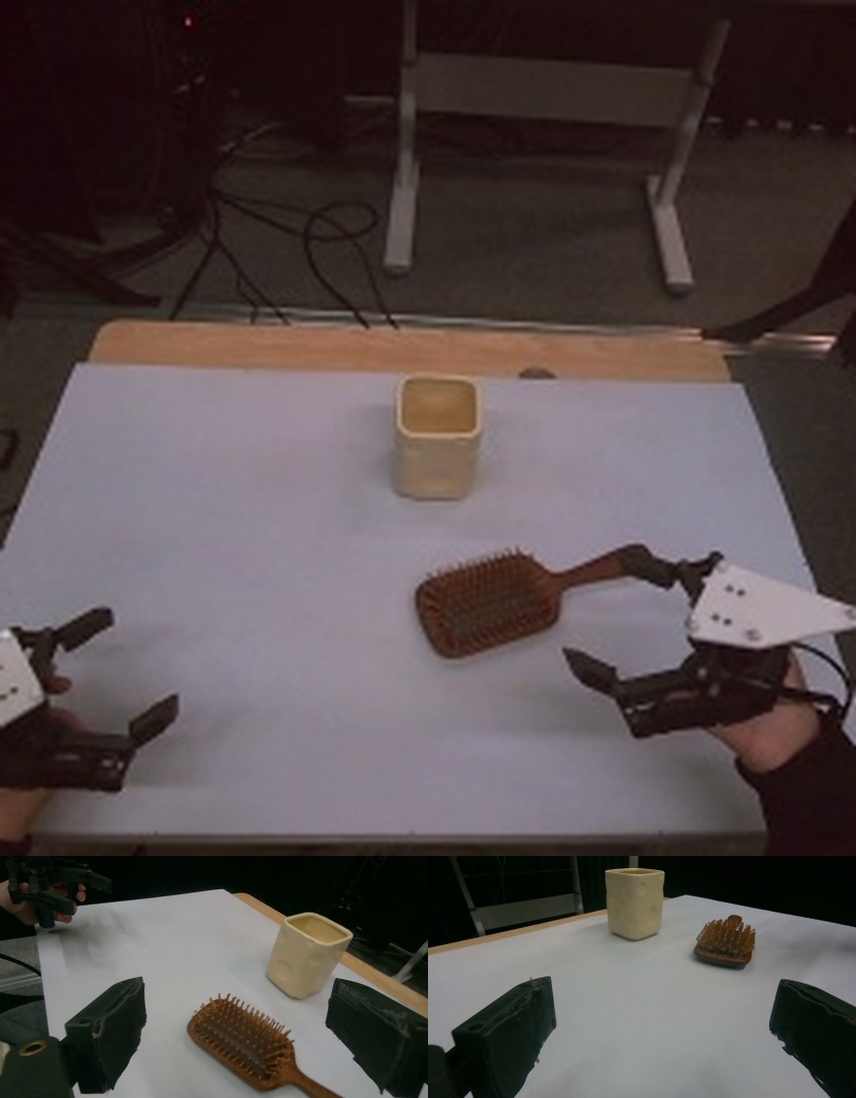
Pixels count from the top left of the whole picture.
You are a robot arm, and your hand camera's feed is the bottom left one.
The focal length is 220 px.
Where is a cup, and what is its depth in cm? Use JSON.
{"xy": [307, 955], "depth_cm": 29.7}
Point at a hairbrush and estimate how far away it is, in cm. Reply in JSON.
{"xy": [242, 1042], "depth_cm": 25.1}
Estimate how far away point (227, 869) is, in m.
1.091
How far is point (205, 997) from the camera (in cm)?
33.5
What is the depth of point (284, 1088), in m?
0.243
